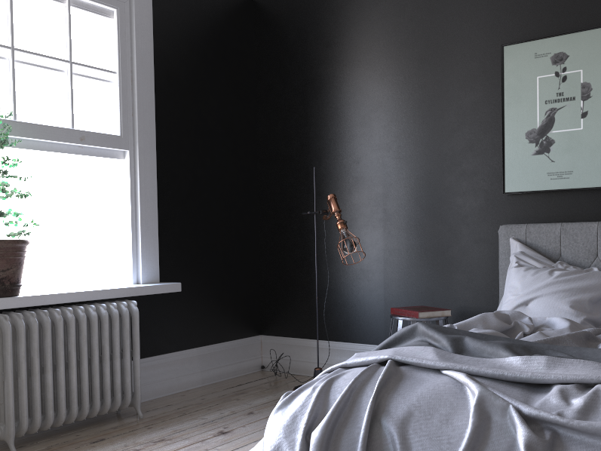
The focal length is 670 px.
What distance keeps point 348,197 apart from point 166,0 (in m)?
2.18

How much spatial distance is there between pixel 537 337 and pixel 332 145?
298 centimetres

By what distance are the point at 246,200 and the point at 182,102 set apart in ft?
3.62

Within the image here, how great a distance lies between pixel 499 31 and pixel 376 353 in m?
3.02

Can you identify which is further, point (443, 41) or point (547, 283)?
point (443, 41)

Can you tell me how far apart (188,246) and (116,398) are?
1534 millimetres

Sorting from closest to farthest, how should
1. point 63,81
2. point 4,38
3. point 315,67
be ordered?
point 4,38 → point 63,81 → point 315,67

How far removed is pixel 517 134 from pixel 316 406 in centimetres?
302

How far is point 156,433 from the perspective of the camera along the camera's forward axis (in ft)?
13.7

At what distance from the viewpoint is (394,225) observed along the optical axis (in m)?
5.48

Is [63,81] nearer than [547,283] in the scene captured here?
No

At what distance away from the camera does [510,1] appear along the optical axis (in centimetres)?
497

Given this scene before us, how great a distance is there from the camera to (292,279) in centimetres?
607

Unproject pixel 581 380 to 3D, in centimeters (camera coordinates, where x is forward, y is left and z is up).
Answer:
(235, -99, -54)

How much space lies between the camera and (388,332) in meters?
5.50

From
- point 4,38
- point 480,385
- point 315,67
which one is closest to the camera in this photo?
point 480,385

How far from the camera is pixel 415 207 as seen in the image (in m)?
5.38

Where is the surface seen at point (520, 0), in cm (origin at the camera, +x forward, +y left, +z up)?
(493, -157, 160)

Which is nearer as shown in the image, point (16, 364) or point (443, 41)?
point (16, 364)

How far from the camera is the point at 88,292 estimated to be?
4.35 m

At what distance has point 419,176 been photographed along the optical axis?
536 centimetres

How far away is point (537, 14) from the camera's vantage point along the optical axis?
4.86 m

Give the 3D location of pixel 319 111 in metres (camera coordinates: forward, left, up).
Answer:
(5.92, -0.16, 1.00)
